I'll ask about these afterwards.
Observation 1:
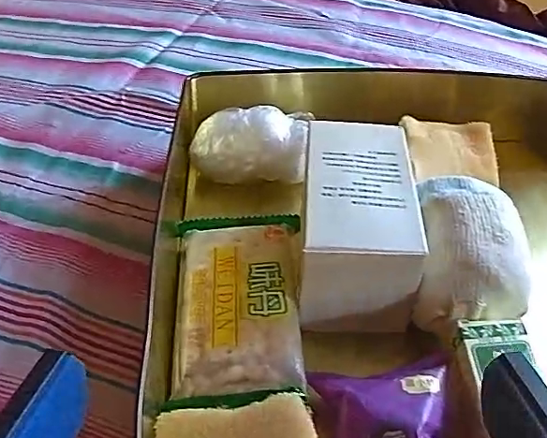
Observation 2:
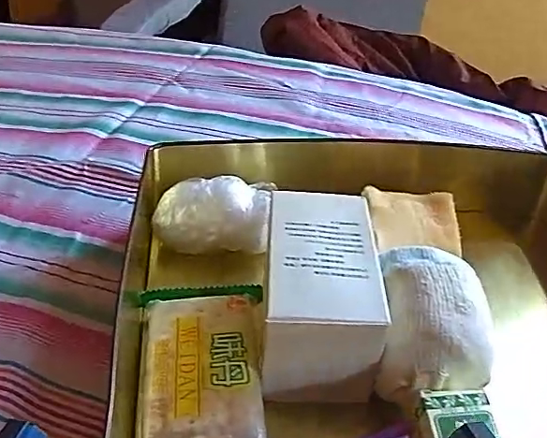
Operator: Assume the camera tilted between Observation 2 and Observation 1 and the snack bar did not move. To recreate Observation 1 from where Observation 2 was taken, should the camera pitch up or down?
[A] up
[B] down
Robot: B
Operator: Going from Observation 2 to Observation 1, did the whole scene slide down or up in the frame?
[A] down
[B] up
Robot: B
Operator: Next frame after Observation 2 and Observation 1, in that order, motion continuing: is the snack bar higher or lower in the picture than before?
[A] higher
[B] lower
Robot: A
